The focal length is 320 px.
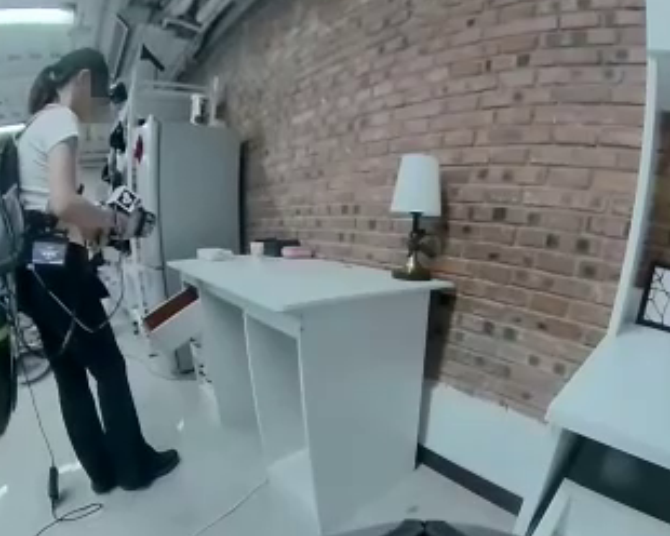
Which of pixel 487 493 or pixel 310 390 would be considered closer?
pixel 310 390

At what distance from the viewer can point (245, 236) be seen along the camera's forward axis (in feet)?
7.870

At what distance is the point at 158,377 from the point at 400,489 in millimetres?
1833

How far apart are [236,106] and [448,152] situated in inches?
74.88

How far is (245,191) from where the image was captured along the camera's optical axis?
7.703ft

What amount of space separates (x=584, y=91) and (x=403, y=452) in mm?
1287

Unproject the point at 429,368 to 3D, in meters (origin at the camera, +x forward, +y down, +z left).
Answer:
(1.154, 0.372, -0.348)

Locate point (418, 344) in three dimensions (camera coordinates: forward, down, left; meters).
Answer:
(0.995, 0.238, -0.260)

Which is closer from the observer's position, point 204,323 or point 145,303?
point 204,323

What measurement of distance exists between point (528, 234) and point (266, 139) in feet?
5.521

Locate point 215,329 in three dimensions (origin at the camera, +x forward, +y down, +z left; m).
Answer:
(1.468, 0.254, 0.540)

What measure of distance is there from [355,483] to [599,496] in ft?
2.751

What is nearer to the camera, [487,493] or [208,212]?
[487,493]

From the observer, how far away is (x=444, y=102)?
1070 mm

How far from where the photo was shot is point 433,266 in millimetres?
1127

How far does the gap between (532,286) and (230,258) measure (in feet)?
4.422

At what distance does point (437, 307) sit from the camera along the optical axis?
111.6 centimetres

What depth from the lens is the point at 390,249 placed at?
4.246 feet

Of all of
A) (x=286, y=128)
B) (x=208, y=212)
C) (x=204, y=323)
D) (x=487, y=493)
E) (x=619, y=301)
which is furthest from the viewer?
(x=208, y=212)

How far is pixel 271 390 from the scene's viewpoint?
1055mm

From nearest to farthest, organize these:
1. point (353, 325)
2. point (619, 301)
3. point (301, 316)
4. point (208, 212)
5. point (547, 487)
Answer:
1. point (547, 487)
2. point (619, 301)
3. point (301, 316)
4. point (353, 325)
5. point (208, 212)

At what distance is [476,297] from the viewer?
0.989m

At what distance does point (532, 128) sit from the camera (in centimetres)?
83.3
